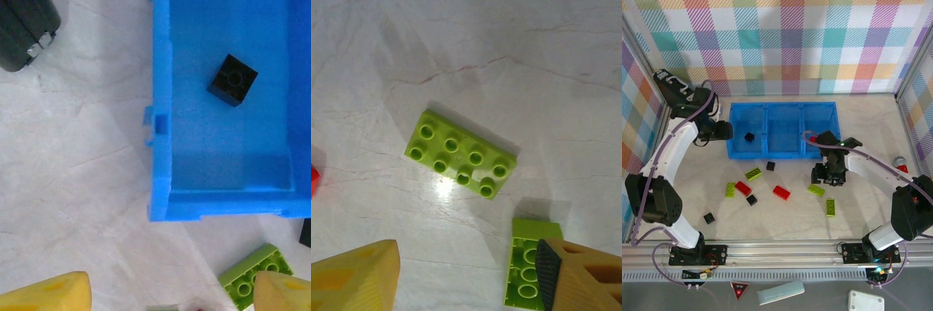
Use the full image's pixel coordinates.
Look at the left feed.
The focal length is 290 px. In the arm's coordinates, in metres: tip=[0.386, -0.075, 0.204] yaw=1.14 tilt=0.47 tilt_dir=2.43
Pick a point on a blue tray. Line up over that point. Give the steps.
Blue tray: at (234, 202)
Where the gripper would land: (143, 214)
Offset right in the picture ≈ 0.069 m
Offset up in the picture ≈ 0.014 m
Picture right, in the arm's axes = (cos(yaw), sin(yaw)) = (cos(1.14), sin(1.14)) = (0.418, 0.909)
Picture up, in the arm's axes = (-sin(yaw), cos(yaw)) = (-0.909, 0.418)
Move = offset right · picture right + offset up · picture up = 0.069 · (0.418, 0.909) + 0.014 · (-0.909, 0.418) = (0.016, 0.069) m
Target = tip + move = (0.386, -0.075) + (0.016, 0.069) = (0.402, -0.006) m
Length of the move = √(0.016² + 0.069²) = 0.071 m
Lined up already (within 0.02 m)? 0.071 ≥ 0.02, so no
